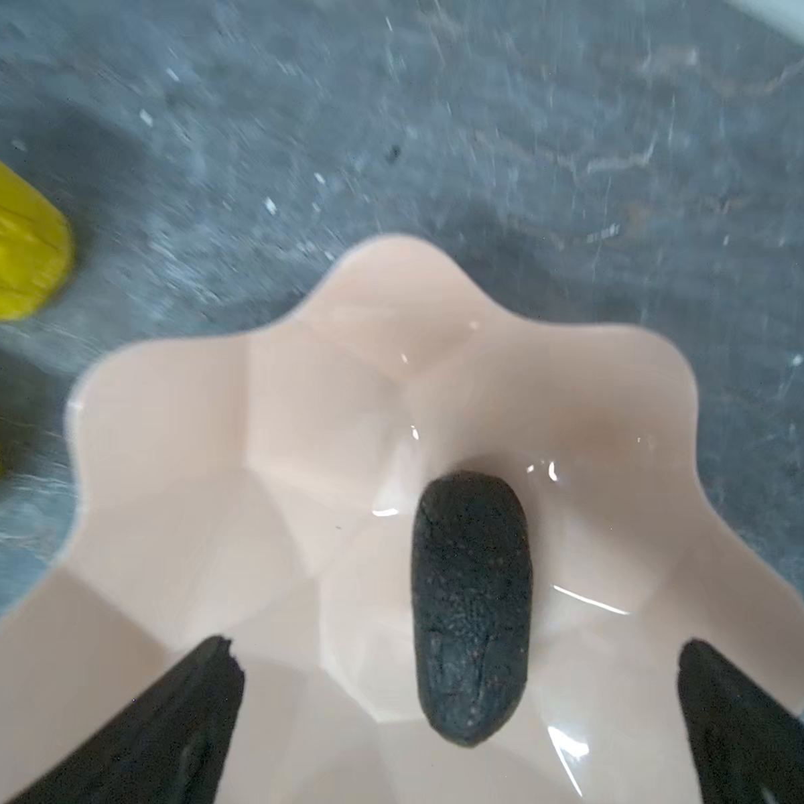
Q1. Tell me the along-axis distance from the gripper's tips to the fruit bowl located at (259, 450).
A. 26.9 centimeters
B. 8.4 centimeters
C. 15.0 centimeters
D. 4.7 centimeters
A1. B

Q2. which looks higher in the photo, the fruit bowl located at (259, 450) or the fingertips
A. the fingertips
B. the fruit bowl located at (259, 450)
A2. B

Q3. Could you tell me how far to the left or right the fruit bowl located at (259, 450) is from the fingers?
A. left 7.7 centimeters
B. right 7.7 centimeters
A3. A

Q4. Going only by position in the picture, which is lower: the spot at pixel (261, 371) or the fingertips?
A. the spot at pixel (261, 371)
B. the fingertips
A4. B

